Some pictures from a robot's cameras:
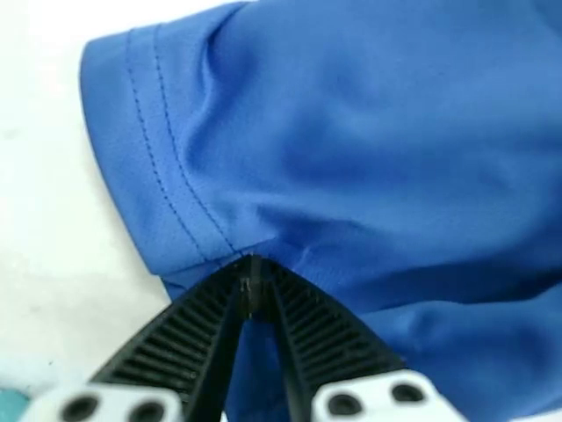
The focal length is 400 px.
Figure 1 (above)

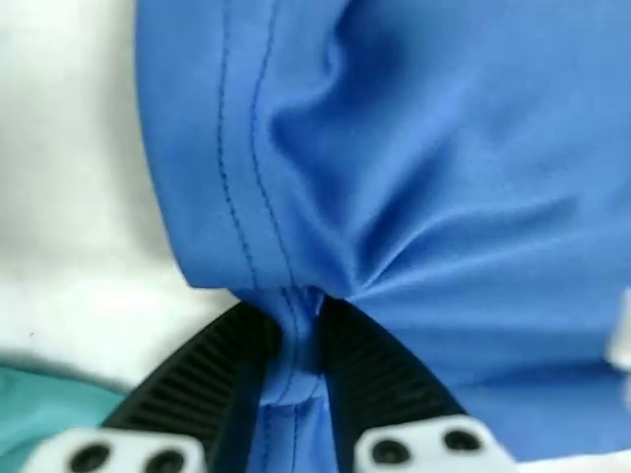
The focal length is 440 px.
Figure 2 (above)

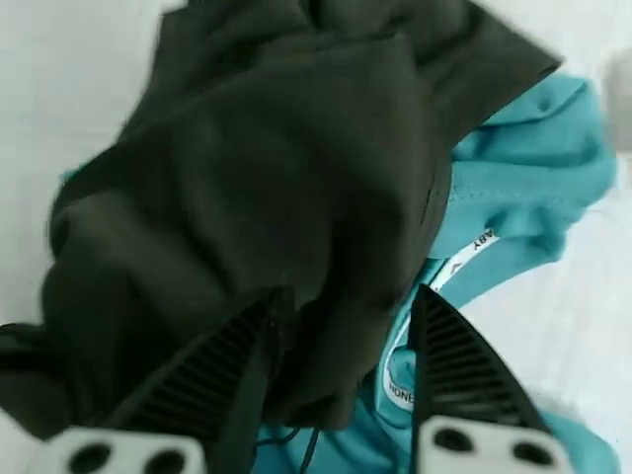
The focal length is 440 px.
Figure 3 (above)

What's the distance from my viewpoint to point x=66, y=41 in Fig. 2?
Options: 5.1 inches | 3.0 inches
3.0 inches
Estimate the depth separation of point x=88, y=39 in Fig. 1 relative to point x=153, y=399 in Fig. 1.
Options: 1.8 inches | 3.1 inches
1.8 inches
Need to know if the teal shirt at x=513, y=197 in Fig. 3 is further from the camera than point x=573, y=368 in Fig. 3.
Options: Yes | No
No
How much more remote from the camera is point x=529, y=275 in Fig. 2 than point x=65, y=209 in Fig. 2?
0.9 inches
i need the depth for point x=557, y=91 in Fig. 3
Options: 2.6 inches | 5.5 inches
5.5 inches
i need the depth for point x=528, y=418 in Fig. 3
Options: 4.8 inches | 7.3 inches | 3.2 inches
3.2 inches
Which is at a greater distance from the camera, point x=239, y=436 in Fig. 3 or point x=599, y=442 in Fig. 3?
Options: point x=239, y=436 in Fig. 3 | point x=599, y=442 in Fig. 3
point x=599, y=442 in Fig. 3
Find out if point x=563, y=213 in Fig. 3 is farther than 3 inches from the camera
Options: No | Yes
Yes
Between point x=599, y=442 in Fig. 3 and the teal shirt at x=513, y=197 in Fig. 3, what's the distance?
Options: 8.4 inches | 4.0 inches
4.0 inches
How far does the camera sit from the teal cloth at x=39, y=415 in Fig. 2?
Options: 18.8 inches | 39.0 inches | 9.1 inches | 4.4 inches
4.4 inches
